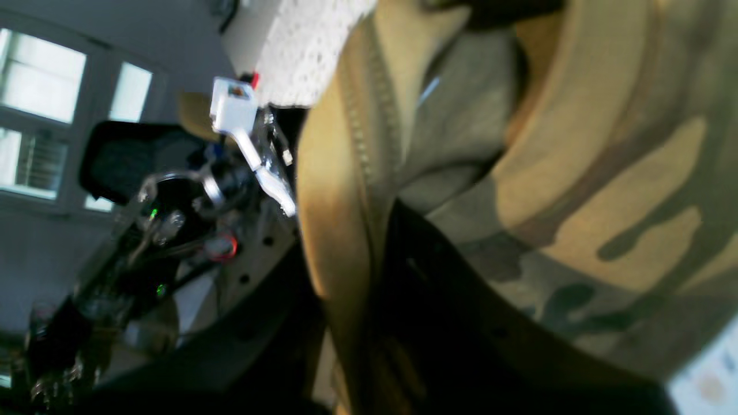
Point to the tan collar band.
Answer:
[328,189]

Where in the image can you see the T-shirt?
(605, 219)

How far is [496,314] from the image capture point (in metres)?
0.060
